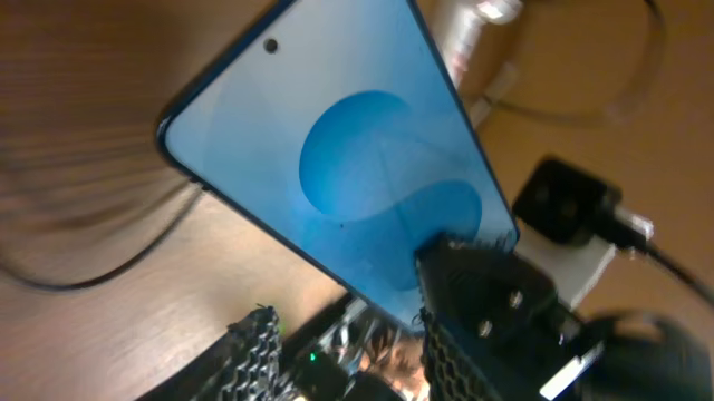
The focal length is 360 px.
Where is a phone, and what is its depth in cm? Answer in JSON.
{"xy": [316, 128], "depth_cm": 9.7}
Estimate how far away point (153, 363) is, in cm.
28.5
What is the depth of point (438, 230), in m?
0.152
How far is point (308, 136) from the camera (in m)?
0.097
